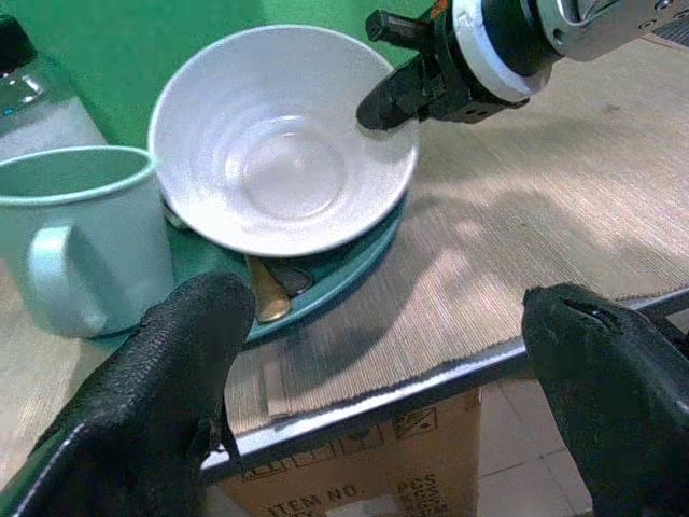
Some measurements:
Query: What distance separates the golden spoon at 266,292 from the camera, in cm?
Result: 24.2 centimetres.
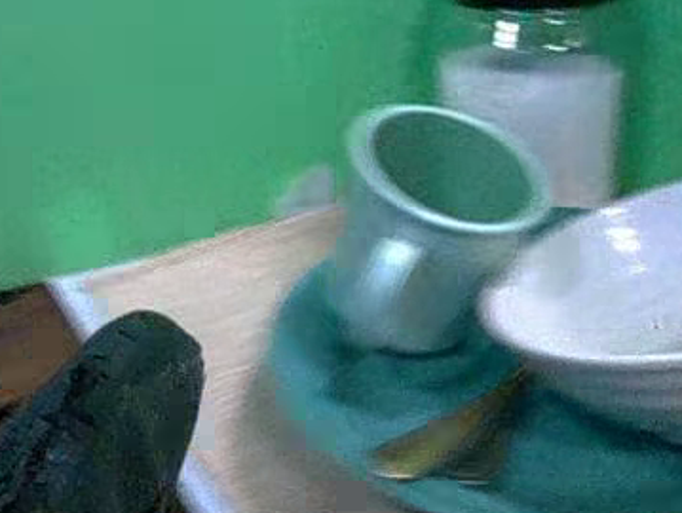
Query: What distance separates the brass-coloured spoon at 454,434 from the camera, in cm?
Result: 26.8 centimetres.
